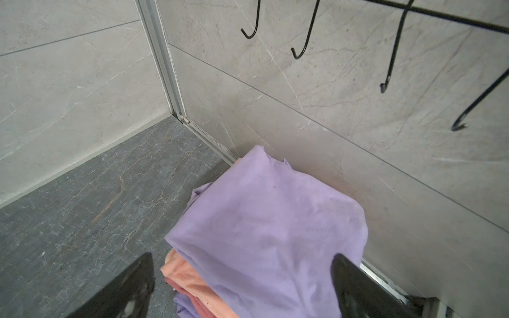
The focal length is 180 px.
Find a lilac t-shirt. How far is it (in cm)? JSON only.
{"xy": [269, 220], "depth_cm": 24.7}
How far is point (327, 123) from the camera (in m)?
0.273
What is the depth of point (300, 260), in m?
0.214
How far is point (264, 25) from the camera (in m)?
0.259
